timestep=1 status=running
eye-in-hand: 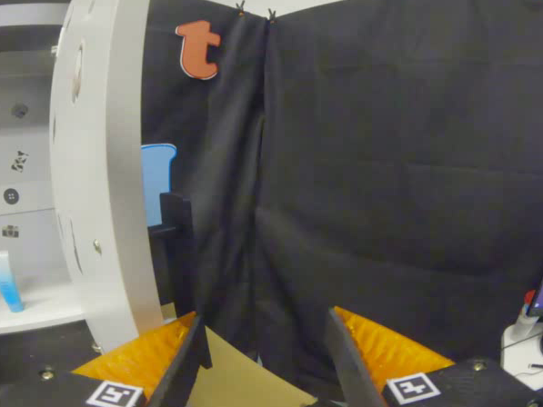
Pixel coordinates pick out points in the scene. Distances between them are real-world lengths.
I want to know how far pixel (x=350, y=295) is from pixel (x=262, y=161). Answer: About 0.74 metres apart.
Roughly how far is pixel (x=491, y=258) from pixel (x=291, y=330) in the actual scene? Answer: I get 1.00 metres.
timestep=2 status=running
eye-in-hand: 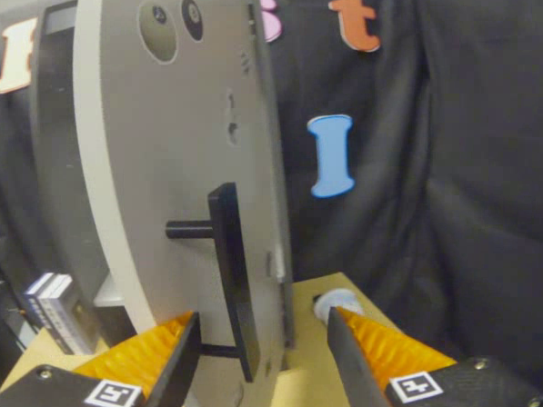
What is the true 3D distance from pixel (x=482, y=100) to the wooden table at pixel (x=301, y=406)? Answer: Around 1.20 metres.
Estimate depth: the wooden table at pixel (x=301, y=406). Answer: I'd estimate 0.50 metres.
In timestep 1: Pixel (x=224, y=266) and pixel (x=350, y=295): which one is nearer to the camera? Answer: Pretty sure it's pixel (x=350, y=295).
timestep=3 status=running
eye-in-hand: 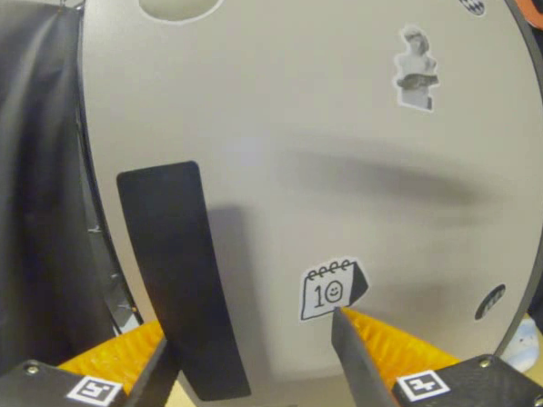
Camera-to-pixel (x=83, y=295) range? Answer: Roughly 0.90 metres.
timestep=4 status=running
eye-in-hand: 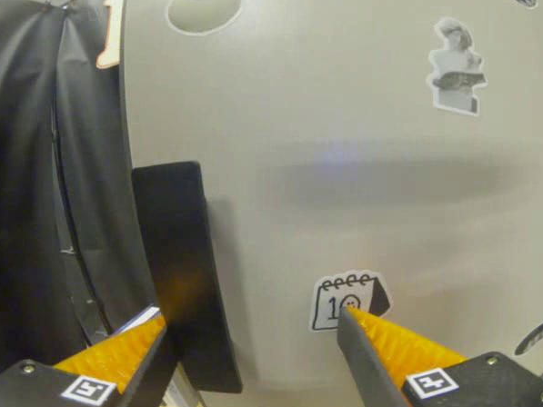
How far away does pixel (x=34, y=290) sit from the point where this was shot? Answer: The depth is 0.70 metres.
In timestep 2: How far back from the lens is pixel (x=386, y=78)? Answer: 1.04 metres from the camera.
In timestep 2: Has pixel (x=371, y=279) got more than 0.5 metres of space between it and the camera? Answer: Yes.
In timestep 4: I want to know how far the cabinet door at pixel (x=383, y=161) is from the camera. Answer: I'd say 0.15 metres.
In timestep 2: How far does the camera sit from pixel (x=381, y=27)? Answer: That's 0.97 metres.
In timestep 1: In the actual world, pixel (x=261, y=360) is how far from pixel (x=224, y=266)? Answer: It's about 0.71 metres.
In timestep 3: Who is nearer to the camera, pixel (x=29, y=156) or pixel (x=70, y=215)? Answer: Pixel (x=29, y=156), by the look of it.
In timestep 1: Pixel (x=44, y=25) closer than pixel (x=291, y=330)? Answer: Yes.
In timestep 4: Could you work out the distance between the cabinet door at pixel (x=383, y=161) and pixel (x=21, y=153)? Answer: Best guess: 1.02 metres.
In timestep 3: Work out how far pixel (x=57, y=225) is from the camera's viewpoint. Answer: The depth is 0.86 metres.
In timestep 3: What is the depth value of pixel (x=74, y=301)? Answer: Estimated at 0.88 metres.
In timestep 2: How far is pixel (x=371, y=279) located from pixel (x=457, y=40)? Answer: Best guess: 1.25 metres.
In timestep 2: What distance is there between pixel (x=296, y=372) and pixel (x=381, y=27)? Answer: Just about 1.40 metres.
